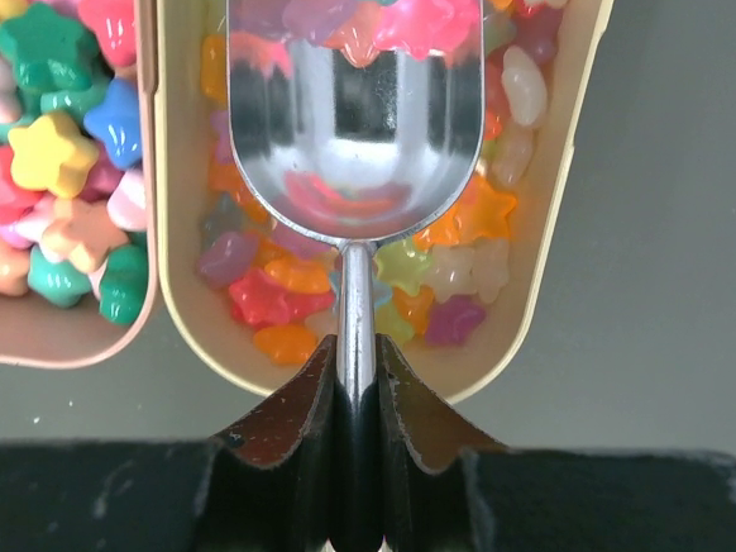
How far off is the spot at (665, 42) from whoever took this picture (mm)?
145
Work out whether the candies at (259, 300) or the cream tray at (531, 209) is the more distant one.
candies
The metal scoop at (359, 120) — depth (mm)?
119
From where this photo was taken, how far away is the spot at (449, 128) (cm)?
12
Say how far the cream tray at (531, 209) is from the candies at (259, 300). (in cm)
9
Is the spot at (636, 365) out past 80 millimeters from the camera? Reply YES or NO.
YES
